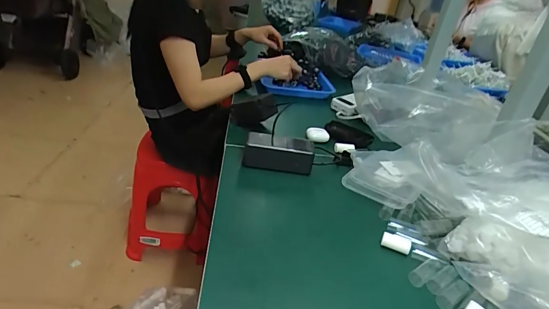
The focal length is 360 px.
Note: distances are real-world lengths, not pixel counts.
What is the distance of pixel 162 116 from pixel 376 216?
0.696m

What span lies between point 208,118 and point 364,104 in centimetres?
38.7

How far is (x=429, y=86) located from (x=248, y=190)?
1.612 feet

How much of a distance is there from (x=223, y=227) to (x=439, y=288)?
31.4 cm

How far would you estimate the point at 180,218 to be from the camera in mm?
1538

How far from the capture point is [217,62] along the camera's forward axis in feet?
4.477

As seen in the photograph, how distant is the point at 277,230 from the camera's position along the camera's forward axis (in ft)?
1.836

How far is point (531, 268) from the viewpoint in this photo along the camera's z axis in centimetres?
45.9

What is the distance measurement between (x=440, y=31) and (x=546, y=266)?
55.3 cm

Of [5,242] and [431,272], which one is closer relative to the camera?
[431,272]

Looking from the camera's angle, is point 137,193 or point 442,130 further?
point 137,193

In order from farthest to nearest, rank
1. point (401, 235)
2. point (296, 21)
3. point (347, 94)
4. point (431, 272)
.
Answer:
point (296, 21) > point (347, 94) > point (401, 235) > point (431, 272)

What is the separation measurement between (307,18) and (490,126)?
5.824 ft

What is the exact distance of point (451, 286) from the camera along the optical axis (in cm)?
47.4

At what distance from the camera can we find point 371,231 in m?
0.555

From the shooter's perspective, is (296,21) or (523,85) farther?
(296,21)

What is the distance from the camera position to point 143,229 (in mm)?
1320

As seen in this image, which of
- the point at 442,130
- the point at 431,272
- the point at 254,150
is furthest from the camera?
the point at 442,130

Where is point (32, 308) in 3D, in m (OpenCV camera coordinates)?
(-0.788, 0.503, 1.173)

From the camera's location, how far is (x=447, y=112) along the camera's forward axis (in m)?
0.775

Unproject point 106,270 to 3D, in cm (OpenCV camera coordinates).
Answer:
(-60.8, 41.7, 129.5)

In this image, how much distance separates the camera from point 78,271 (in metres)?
1.293

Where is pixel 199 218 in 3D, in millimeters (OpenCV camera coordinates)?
(-237, 203, 1134)
